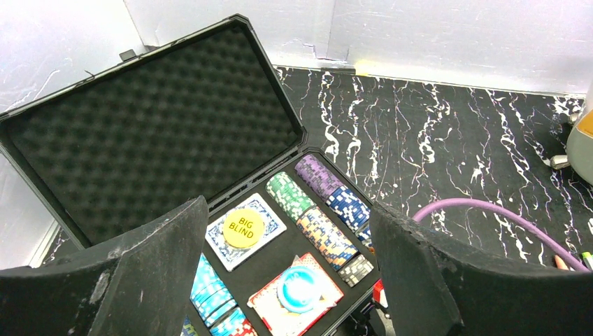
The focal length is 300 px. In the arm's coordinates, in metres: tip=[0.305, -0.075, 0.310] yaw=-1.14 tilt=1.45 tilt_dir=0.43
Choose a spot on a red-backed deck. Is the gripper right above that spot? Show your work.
Red-backed deck: at (266, 302)
Where the gripper would land: (279, 293)
Gap right in the image ≈ -0.015 m
Gap up in the image ≈ -0.007 m
Image right, in the arm's axes = (cos(yaw), sin(yaw)) = (cos(-1.14), sin(-1.14)) = (0.418, -0.909)
Image up, in the arm's axes = (-sin(yaw), cos(yaw)) = (0.909, 0.418)
Move = gap right × image right + gap up × image up = -0.015 × (0.418, -0.909) + (-0.007) × (0.909, 0.418) = (-0.013, 0.011) m
Target = tip + move = (0.305, -0.075) + (-0.013, 0.011) = (0.292, -0.064) m
Distance to move = √((-0.013)² + 0.011²) = 0.017 m
Lined up (within 0.02 m)? 0.017 < 0.02, so yes
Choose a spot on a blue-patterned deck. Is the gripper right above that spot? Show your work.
Blue-patterned deck: at (270, 218)
Where the gripper would land: (279, 293)
Gap right in the image ≈ -0.015 m
Gap up in the image ≈ 0.096 m
Image right, in the arm's axes = (cos(yaw), sin(yaw)) = (cos(-1.14), sin(-1.14)) = (0.418, -0.909)
Image up, in the arm's axes = (-sin(yaw), cos(yaw)) = (0.909, 0.418)
Move = gap right × image right + gap up × image up = -0.015 × (0.418, -0.909) + 0.096 × (0.909, 0.418) = (0.081, 0.054) m
Target = tip + move = (0.305, -0.075) + (0.081, 0.054) = (0.386, -0.021) m
Distance to move = √(0.081² + 0.054²) = 0.097 m
Lined up (within 0.02 m)? 0.097 ≥ 0.02, so no
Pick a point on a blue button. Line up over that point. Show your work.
Blue button: at (301, 290)
Where the gripper would land: (279, 293)
Gap right in the image ≈ 0.024 m
Gap up in the image ≈ 0.003 m
Image right, in the arm's axes = (cos(yaw), sin(yaw)) = (cos(-1.14), sin(-1.14)) = (0.418, -0.909)
Image up, in the arm's axes = (-sin(yaw), cos(yaw)) = (0.909, 0.418)
Move = gap right × image right + gap up × image up = 0.024 × (0.418, -0.909) + 0.003 × (0.909, 0.418) = (0.013, -0.021) m
Target = tip + move = (0.305, -0.075) + (0.013, -0.021) = (0.318, -0.096) m
Distance to move = √(0.013² + (-0.021)²) = 0.025 m
Lined up before moving (within 0.02 m)? 0.025 ≥ 0.02, so no
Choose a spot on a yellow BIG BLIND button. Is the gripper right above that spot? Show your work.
Yellow BIG BLIND button: at (243, 228)
Where the gripper would land: (279, 293)
Gap right in the image ≈ -0.047 m
Gap up in the image ≈ 0.075 m
Image right, in the arm's axes = (cos(yaw), sin(yaw)) = (cos(-1.14), sin(-1.14)) = (0.418, -0.909)
Image up, in the arm's axes = (-sin(yaw), cos(yaw)) = (0.909, 0.418)
Move = gap right × image right + gap up × image up = -0.047 × (0.418, -0.909) + 0.075 × (0.909, 0.418) = (0.049, 0.074) m
Target = tip + move = (0.305, -0.075) + (0.049, 0.074) = (0.354, -0.001) m
Distance to move = √(0.049² + 0.074²) = 0.089 m
Lined up (within 0.02 m)? 0.089 ≥ 0.02, so no
